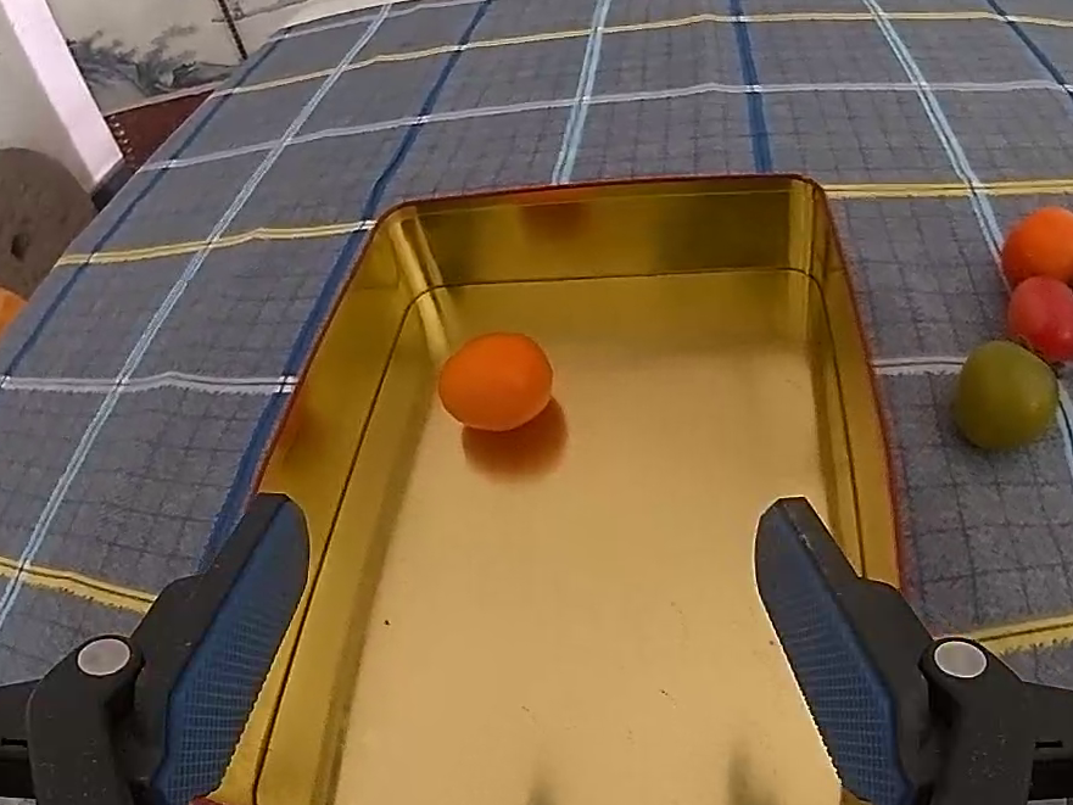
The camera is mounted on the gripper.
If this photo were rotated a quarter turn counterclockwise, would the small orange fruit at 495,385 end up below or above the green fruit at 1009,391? Below
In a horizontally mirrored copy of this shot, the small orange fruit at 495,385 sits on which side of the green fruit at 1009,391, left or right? Right
